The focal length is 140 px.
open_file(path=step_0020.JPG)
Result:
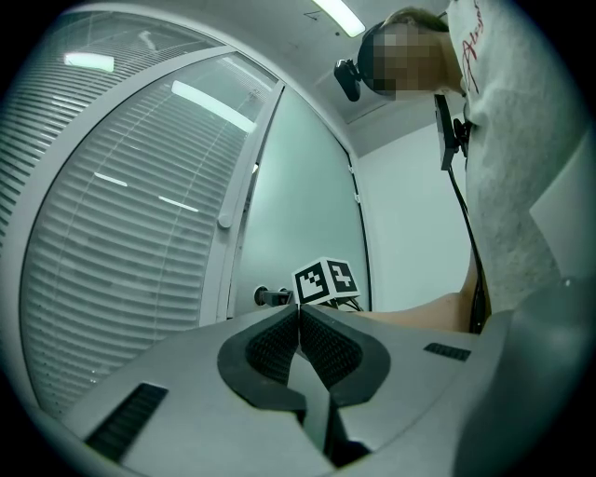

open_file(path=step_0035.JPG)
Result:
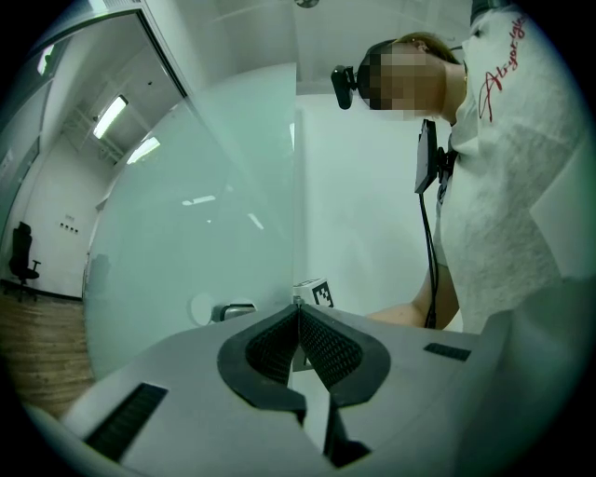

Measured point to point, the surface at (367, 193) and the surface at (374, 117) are 713 millimeters apart.
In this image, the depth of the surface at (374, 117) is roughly 736 millimeters.
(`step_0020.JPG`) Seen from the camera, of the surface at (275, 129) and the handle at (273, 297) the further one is the surface at (275, 129).
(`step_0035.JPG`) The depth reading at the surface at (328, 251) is 511 millimeters.
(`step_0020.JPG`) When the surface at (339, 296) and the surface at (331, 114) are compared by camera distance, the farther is the surface at (331, 114).
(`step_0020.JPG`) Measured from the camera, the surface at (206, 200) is 287 millimeters away.
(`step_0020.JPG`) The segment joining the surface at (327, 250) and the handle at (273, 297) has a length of 373 millimeters.
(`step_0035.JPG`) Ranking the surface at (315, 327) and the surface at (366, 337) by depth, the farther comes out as the surface at (315, 327).
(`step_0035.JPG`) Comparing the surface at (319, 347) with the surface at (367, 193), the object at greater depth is the surface at (367, 193).
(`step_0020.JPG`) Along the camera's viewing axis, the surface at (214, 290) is 255 millimeters out.
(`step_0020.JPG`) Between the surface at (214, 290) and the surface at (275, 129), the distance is 640 millimeters.
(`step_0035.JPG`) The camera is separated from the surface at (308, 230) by 536 millimeters.
